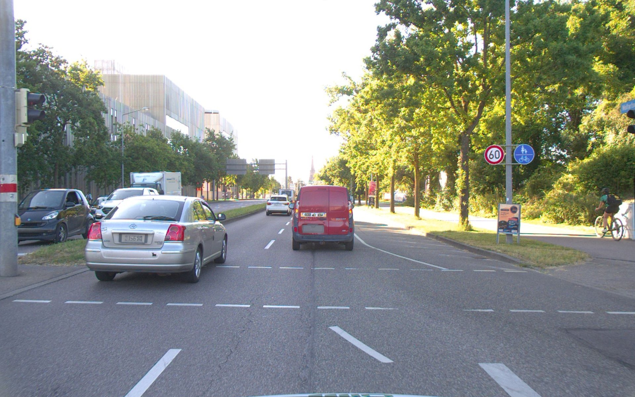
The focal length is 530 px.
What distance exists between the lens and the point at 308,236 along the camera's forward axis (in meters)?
14.2

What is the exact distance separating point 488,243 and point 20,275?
12488mm

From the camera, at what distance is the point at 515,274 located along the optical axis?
36.6ft

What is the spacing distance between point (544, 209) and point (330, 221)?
1553 centimetres

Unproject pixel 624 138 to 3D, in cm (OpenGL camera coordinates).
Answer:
(1601, 288, -2834)

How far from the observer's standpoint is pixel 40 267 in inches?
419

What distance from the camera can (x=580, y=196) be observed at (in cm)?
2521

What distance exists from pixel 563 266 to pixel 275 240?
9558mm

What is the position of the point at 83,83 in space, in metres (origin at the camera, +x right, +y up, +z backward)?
(-18.70, 8.32, -41.74)

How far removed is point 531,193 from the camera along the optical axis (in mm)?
32001

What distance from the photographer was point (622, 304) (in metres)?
8.29

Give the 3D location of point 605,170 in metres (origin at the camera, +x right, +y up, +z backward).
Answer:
(13.48, 1.13, -25.46)

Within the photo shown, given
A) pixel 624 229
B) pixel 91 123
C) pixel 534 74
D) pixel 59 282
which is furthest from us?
pixel 91 123

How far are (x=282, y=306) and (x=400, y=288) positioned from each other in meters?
2.46

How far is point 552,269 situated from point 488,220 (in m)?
17.6

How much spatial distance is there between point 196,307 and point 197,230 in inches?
79.0

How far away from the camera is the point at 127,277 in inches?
311

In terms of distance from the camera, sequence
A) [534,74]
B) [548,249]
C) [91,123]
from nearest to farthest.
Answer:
[548,249]
[534,74]
[91,123]

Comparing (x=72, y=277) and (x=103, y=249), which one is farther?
(x=72, y=277)

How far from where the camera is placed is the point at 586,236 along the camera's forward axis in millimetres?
18484

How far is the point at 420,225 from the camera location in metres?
26.8

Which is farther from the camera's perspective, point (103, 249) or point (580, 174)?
point (580, 174)

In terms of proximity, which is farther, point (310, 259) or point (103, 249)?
point (310, 259)
